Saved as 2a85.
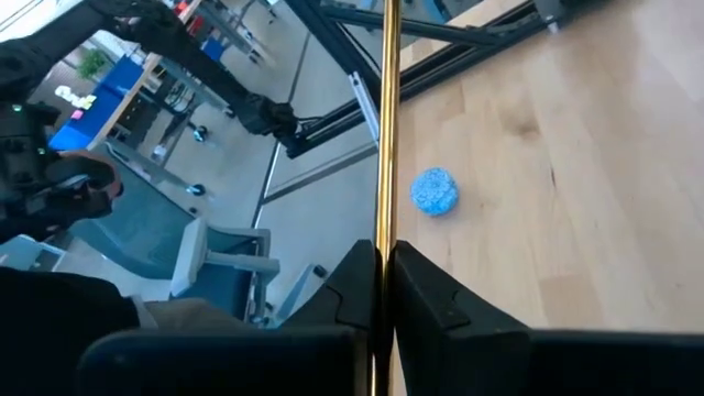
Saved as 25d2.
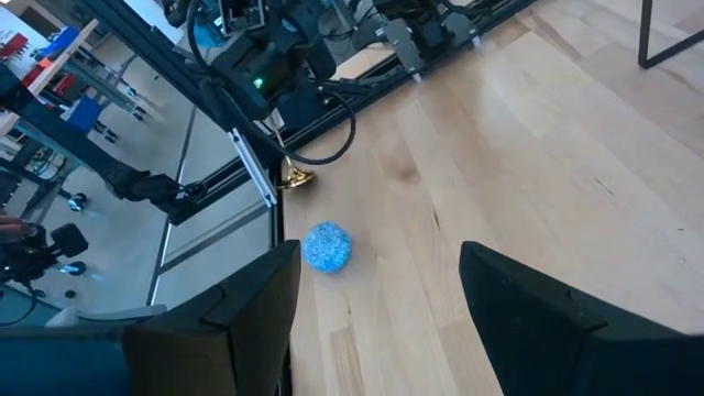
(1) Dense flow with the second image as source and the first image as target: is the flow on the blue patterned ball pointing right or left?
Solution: Right.
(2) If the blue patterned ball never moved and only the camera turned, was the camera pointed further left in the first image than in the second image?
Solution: Yes.
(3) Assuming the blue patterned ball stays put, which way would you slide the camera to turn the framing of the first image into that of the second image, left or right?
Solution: Right.
